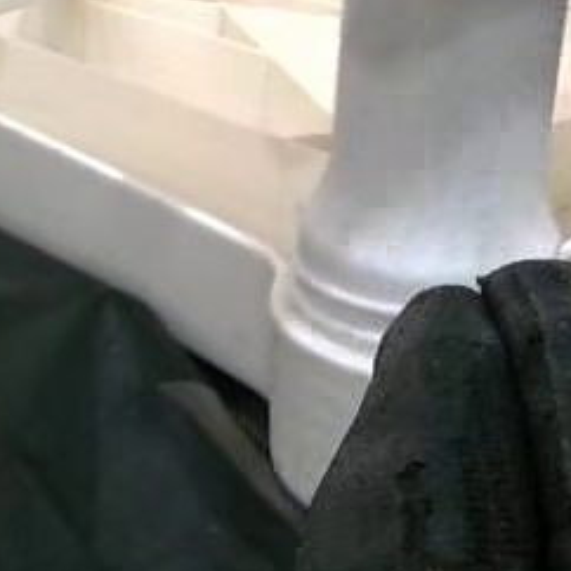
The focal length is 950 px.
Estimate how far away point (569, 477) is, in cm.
6.4
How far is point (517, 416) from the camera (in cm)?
7.2
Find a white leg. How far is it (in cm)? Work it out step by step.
Location: (432, 194)
Edge pixels: (331, 163), (549, 207)
Size in pixels = sqrt((549 - 331)^2 + (207 - 163)^2) = 222 px
Actual size: about 3.8 cm
Distance from the camera = focal length * actual size / size in pixels = 950 * 3.8 / 222 = 16.3 cm
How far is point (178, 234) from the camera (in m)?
0.207
